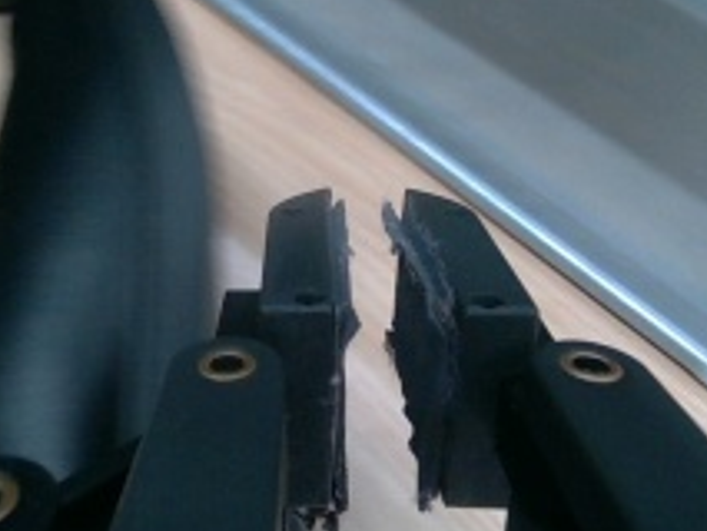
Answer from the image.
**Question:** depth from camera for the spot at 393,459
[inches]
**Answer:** 8.9 inches, roughly.

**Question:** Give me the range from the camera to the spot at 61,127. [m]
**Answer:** I'd estimate 0.175 meters.

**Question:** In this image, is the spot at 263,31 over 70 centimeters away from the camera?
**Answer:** No

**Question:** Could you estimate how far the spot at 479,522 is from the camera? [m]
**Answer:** The camera is 0.221 meters from the spot at 479,522.

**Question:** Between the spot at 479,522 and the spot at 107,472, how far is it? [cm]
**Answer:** I'd say 17.5 centimeters.

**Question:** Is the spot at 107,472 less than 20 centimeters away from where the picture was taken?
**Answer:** Yes

